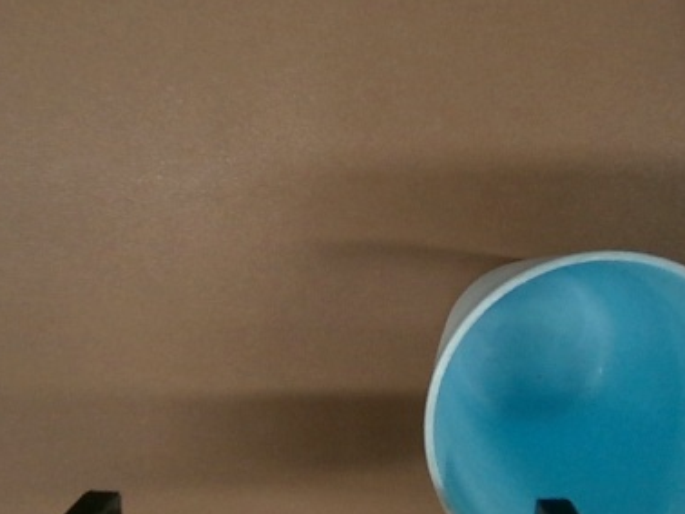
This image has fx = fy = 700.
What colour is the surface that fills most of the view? The surface is brown.
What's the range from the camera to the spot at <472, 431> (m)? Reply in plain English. It's roughly 0.215 metres from the lens.
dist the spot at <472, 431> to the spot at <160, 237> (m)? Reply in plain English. About 0.117 metres, straight-line.
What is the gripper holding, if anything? Nothing.
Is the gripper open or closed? Open.
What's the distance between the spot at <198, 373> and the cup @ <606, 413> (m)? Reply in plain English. That's roughly 0.132 metres.
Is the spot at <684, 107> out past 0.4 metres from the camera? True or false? false
